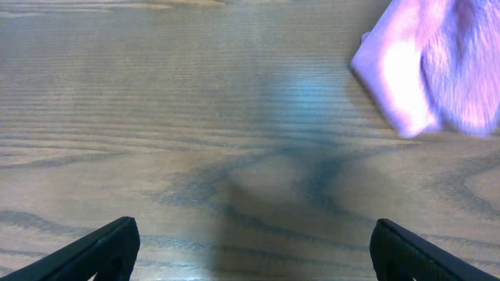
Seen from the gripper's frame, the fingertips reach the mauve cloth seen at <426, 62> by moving 14.7 centimetres right, 3.9 centimetres up and 14.8 centimetres forward.
